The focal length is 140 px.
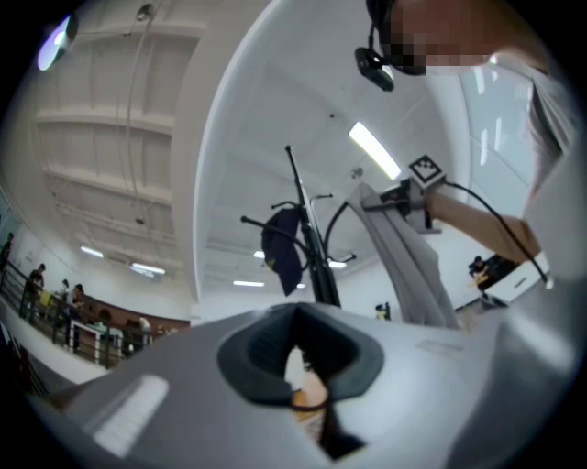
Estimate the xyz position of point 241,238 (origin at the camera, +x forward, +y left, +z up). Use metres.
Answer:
(3.935, 1.546, -0.110)

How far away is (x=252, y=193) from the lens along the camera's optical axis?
2884mm

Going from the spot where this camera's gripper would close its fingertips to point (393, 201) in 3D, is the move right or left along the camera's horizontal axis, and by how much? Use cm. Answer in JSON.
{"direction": "right", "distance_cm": 19.9}

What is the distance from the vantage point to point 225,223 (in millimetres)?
3389

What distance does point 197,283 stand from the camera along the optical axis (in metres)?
3.00

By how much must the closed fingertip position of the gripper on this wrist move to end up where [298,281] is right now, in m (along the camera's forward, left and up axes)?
(0.255, -0.004, -0.074)

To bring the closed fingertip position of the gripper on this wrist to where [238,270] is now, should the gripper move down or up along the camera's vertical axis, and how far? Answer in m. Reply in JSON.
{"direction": "down", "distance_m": 1.363}

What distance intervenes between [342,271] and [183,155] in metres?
6.01

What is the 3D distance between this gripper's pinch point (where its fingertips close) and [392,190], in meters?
0.28

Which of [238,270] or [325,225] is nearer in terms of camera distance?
[325,225]

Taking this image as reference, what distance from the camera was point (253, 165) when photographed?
237.1cm

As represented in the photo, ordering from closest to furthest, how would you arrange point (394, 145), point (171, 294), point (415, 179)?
point (415, 179) < point (394, 145) < point (171, 294)

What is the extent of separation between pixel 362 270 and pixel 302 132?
529.9 cm

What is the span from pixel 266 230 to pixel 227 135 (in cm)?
219.5

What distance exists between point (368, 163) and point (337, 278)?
16.204ft

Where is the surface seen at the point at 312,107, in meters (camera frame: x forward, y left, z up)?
(1.681, -0.283, 1.977)

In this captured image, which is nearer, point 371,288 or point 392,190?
point 392,190

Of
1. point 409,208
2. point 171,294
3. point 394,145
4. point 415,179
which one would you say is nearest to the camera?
point 415,179

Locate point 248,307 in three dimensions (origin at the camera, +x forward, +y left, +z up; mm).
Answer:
(5302, 1941, -3076)

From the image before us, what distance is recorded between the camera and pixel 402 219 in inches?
9.37

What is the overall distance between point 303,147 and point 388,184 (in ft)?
7.98

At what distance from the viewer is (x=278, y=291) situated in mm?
6283

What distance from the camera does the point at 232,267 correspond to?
196.34 inches

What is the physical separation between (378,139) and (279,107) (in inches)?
59.15

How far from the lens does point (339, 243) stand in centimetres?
503.6

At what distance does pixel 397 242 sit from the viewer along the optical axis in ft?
0.77

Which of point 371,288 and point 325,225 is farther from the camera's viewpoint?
point 371,288
